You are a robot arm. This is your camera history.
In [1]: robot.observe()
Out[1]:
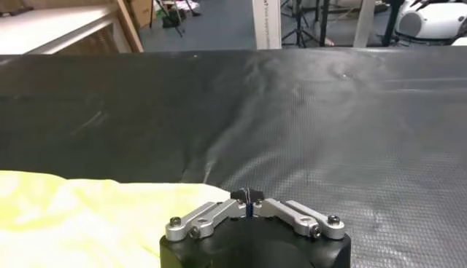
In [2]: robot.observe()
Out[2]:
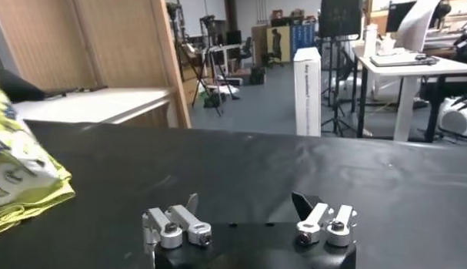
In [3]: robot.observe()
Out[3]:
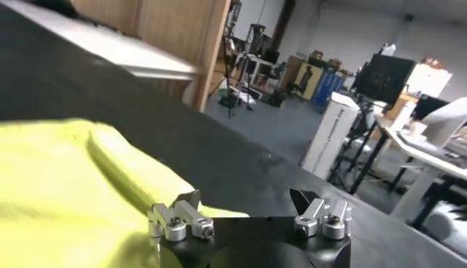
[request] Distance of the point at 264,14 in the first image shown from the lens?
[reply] roughly 40.8 in
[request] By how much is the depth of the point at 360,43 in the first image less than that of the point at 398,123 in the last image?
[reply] 10.6 in
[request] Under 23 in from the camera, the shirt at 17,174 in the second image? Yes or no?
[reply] yes
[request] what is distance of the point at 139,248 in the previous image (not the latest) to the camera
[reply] roughly 11.8 in
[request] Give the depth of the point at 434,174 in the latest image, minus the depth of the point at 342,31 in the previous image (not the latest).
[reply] -34.3 in
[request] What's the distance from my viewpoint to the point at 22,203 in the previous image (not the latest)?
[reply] roughly 15.4 in
